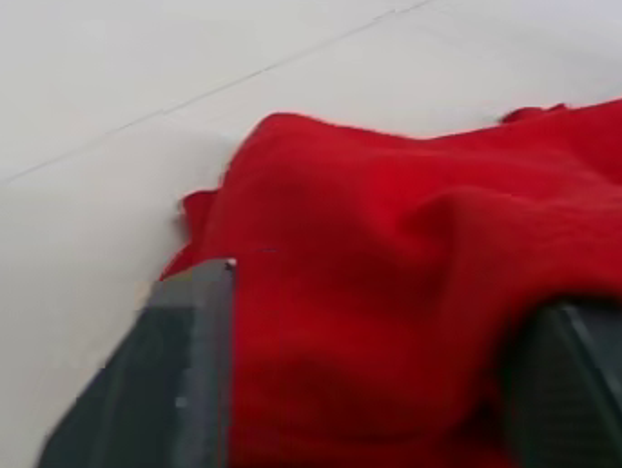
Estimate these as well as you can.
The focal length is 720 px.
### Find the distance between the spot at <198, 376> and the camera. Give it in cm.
6.8 cm

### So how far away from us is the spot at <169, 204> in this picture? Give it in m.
0.169 m

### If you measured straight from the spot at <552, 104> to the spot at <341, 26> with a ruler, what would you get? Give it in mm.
84 mm

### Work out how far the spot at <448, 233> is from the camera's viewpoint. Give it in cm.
9.4 cm

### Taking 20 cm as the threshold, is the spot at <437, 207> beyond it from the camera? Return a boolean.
false

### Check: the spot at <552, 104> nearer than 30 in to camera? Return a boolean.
true

